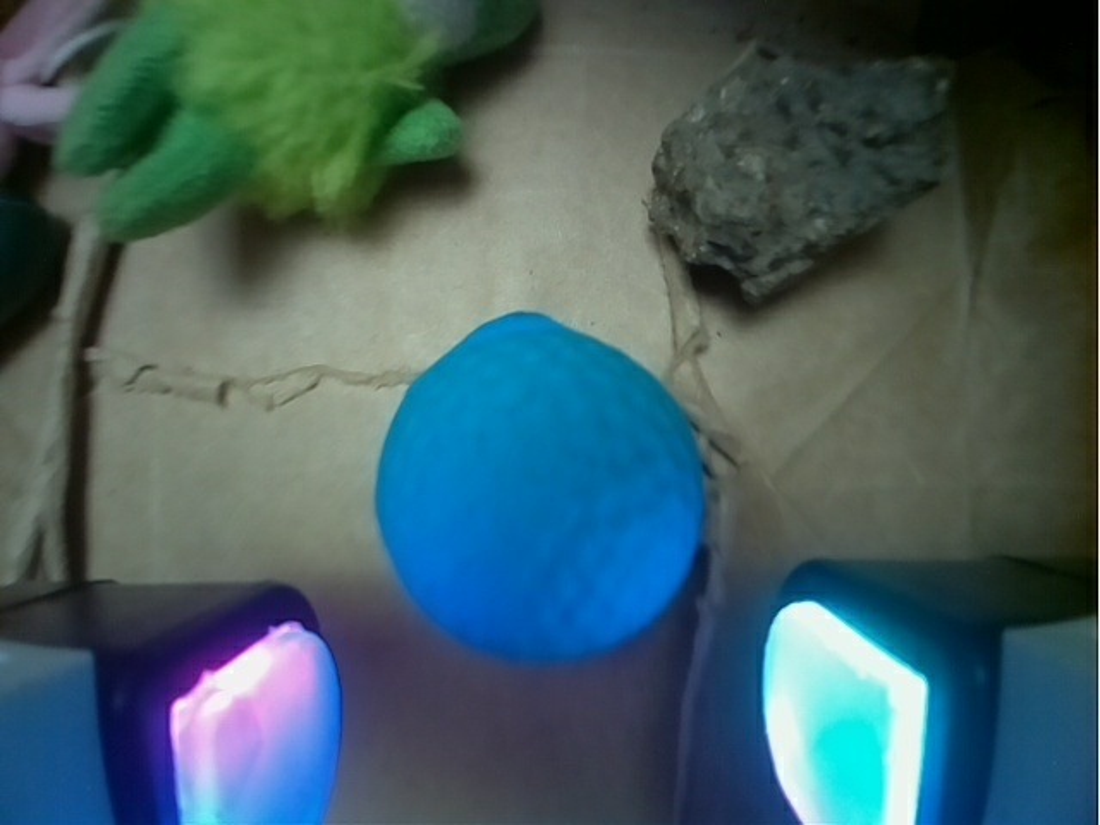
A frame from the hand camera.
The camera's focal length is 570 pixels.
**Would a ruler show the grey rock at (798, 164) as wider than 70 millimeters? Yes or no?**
No.

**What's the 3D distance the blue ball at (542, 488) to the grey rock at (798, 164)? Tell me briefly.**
It's about 54 millimeters.

